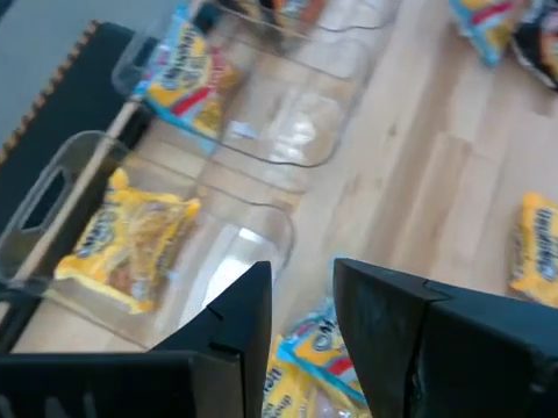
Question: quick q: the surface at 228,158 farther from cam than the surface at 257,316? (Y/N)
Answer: Y

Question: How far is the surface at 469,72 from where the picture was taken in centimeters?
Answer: 54

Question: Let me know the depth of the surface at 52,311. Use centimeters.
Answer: 42

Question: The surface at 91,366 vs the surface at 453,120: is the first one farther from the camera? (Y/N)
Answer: N

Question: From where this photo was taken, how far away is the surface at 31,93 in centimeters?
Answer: 153

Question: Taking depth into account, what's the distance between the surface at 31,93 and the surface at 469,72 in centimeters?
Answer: 166

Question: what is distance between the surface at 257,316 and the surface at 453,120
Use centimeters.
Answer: 52

